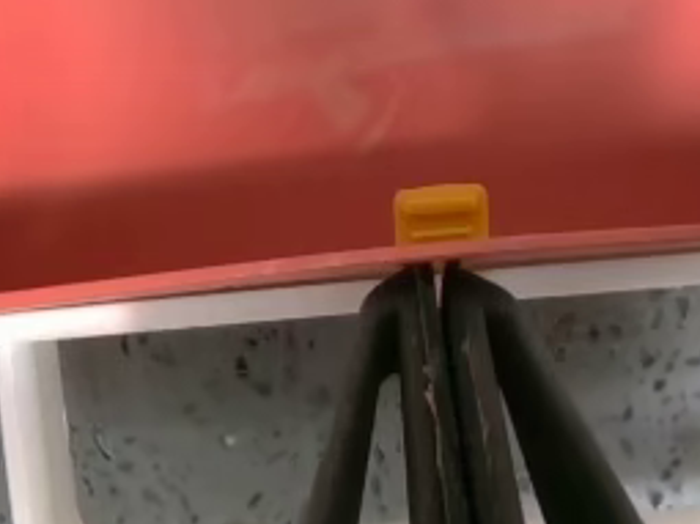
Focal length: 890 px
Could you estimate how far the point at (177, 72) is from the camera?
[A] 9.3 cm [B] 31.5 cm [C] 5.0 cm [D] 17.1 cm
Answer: [D]
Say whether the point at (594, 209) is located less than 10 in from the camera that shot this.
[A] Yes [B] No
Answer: [A]
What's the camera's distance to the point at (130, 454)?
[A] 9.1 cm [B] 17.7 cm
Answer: [B]
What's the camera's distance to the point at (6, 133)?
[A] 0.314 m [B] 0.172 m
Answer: [B]
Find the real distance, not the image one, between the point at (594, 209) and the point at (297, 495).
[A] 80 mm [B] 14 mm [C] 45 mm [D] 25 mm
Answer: [A]
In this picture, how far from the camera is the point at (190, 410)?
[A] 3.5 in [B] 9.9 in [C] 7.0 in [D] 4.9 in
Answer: [C]
